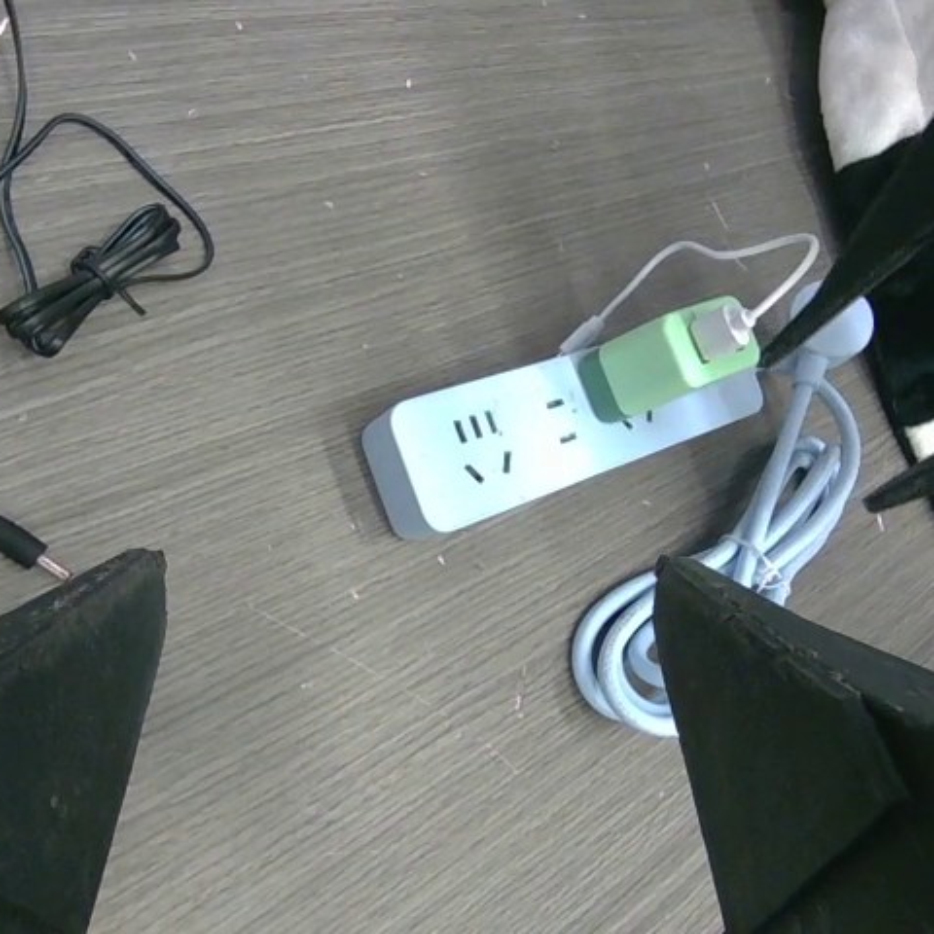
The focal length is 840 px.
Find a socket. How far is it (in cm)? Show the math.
Pixel: (481, 446)
Endpoints: (543, 360), (582, 478)
Size in the image = √((582 − 543)² + (478 − 360)²) = 124 px
Physical size ≈ 4.3 cm
Distance = focal length × physical size ÷ size in the image = 840 × 4.3 ÷ 124 = 29.1 cm
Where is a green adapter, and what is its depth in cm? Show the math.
Pixel: (678, 355)
Endpoints: (587, 392), (730, 332)
Size in the image = √((730 − 587)² + (392 − 332)²) = 155 px
Physical size ≈ 5.2 cm
Distance = focal length × physical size ÷ size in the image = 840 × 5.2 ÷ 155 = 28.2 cm
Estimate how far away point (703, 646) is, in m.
0.12
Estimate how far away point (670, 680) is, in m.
0.14
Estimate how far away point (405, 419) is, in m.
0.26
